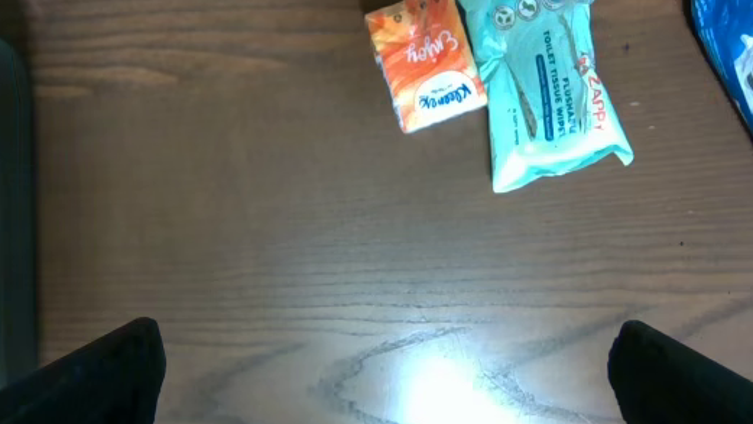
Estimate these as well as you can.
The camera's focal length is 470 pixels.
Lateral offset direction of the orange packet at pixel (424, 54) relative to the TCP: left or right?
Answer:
Right.
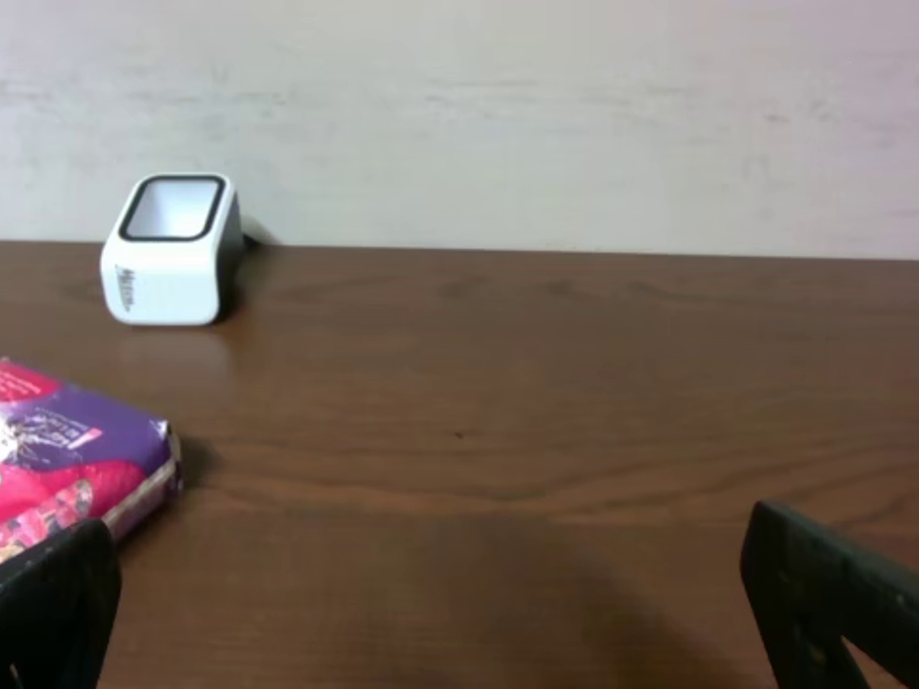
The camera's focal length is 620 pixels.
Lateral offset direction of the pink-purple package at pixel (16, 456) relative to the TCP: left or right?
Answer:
Left.
